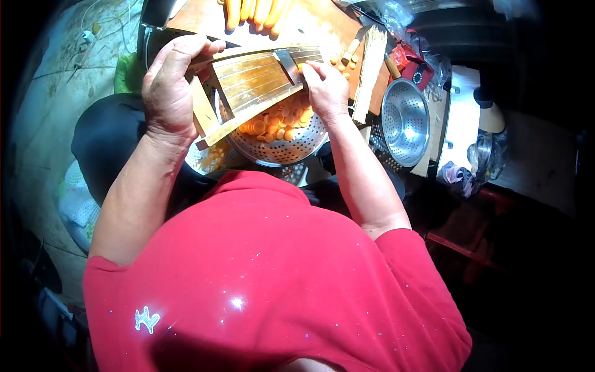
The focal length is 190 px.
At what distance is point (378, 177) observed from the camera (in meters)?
0.283

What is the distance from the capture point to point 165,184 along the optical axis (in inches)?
6.64

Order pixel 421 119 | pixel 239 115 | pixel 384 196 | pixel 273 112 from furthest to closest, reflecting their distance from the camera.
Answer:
pixel 421 119
pixel 273 112
pixel 384 196
pixel 239 115

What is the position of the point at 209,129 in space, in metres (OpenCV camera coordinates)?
(-0.093, -0.051, 0.177)

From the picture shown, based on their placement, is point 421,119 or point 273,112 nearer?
point 273,112

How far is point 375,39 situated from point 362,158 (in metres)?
0.470

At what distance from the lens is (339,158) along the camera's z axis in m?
0.317

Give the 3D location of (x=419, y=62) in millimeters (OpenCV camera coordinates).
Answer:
(515, -499, 585)

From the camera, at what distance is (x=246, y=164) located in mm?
670

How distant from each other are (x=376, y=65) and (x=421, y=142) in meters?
0.466

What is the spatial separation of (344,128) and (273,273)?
0.244 m

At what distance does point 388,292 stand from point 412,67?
2.777 feet

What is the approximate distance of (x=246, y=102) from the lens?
21.7cm

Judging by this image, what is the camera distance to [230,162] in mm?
652

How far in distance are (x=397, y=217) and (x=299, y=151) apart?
35.1cm

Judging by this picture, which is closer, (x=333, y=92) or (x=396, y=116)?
(x=333, y=92)

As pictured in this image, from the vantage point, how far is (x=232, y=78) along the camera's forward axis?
19.7cm

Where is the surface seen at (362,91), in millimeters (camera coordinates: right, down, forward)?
(190, -263, 515)

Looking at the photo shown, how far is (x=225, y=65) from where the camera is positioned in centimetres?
18.6

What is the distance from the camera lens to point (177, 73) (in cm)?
11.7

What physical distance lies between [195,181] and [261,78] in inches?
7.58

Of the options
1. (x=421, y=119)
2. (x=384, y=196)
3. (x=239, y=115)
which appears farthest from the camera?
(x=421, y=119)
